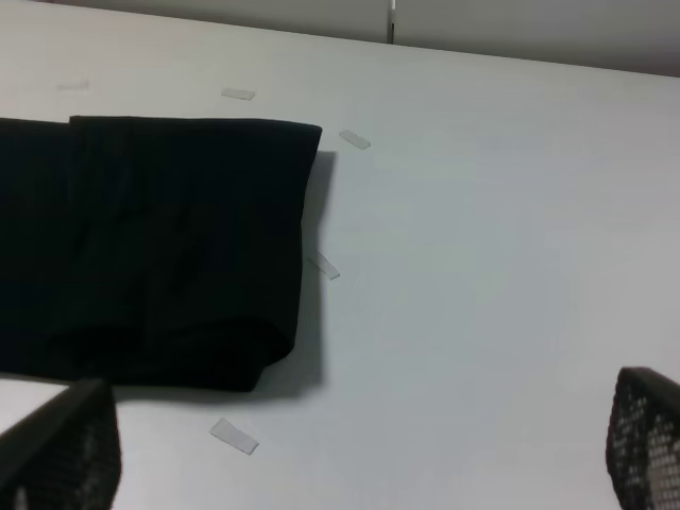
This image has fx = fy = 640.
[INFO] the surface at x=363, y=495 distance from viewpoint: 34.3 cm
[INFO] farther from lens, the surface at x=272, y=175 or the surface at x=371, y=398: The surface at x=272, y=175
[INFO] the surface at x=372, y=95 observed depth: 59.5 cm
